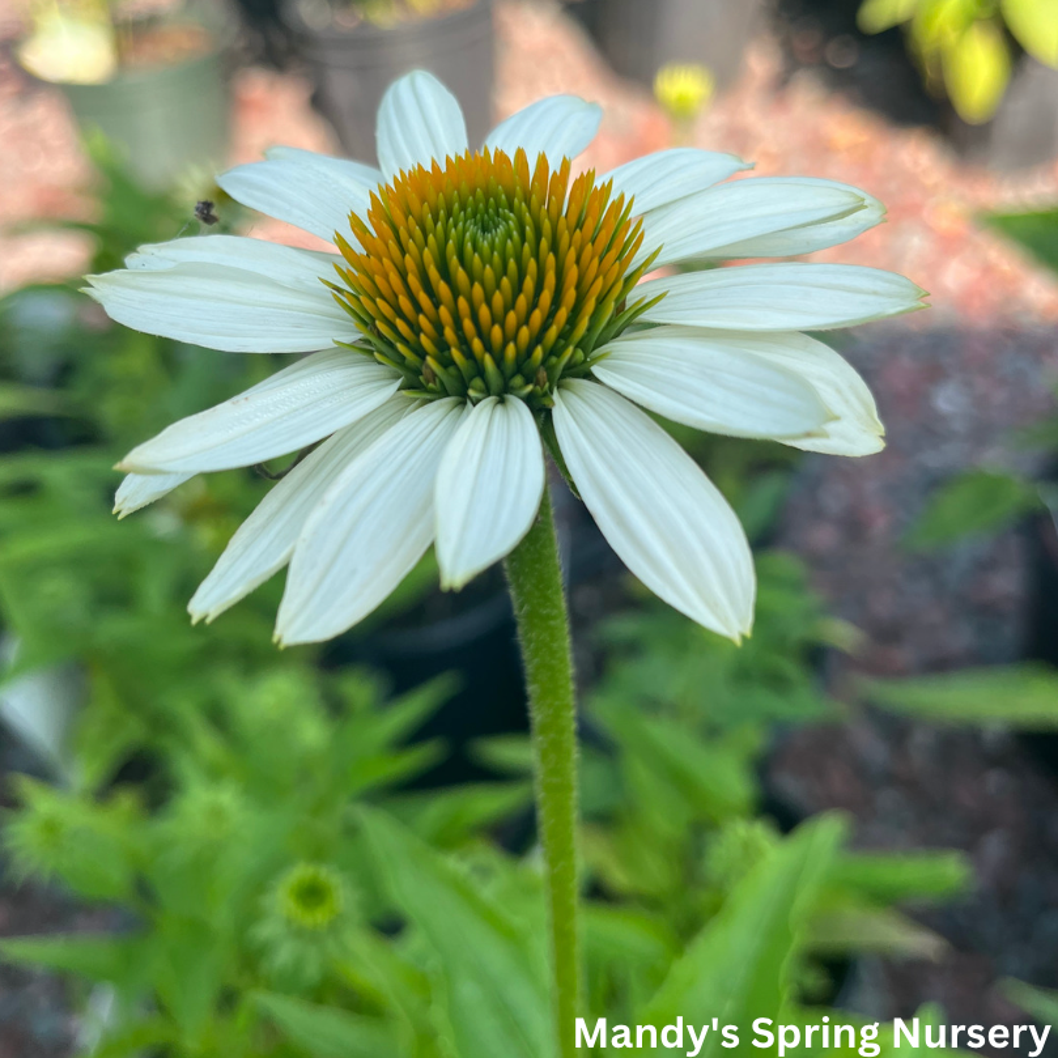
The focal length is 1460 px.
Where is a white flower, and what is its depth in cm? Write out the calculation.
Pixel: (501, 353)
Opposite edges: (122, 464), (913, 307)
Apparent size = √((913 - 122)² + (464 - 307)²) = 806 px
Physical size ≈ 8.8 cm
Depth = focal length × physical size / apparent size = 1460 × 8.8 / 806 = 15.9 cm
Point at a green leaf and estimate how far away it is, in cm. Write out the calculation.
Pixel: (467, 948)
Opposite edges: (378, 812), (540, 1056)
Apparent size = √((540 - 378)² + (1056 - 812)²) = 293 px
Physical size ≈ 4.1 cm
Depth = focal length × physical size / apparent size = 1460 × 4.1 / 293 = 20.4 cm
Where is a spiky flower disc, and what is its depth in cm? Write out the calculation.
Pixel: (492, 276)
Opposite edges: (335, 289), (649, 260)
Apparent size = √((649 - 335)² + (289 - 260)²) = 315 px
Physical size ≈ 3.5 cm
Depth = focal length × physical size / apparent size = 1460 × 3.5 / 315 = 16.2 cm
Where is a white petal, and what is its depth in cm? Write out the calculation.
Pixel: (780, 297)
Opposite edges: (638, 294), (923, 294)
Apparent size = 923 - 638 = 285 px
Physical size ≈ 3.1 cm
Depth = focal length × physical size / apparent size = 1460 × 3.1 / 285 = 15.9 cm
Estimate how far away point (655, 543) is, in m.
0.15
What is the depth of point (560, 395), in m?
0.16
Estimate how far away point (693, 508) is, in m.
0.15
